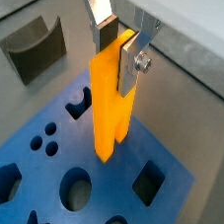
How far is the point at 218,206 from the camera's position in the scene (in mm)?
249

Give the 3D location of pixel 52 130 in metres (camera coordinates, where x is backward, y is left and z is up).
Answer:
(-0.257, 0.100, -0.024)

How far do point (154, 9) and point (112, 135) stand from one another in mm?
130

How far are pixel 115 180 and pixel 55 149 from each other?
0.341ft

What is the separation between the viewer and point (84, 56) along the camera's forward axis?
1.265ft

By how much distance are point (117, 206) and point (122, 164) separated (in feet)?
0.140

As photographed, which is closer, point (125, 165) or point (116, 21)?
point (116, 21)

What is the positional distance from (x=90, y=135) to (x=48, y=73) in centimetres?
19.3

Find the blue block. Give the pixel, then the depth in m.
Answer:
(165,194), 0.206 m

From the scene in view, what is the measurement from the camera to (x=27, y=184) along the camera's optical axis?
0.671 ft

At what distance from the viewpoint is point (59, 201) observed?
0.648 ft

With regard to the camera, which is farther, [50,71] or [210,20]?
[50,71]

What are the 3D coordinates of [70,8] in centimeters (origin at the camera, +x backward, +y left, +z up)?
(-47.6, 13.1, 24.6)

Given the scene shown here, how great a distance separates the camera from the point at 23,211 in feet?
0.627

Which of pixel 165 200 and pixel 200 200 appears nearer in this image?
pixel 165 200

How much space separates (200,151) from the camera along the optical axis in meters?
0.287

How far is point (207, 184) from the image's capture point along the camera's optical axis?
26.3 cm

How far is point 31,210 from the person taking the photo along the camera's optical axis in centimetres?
19.2
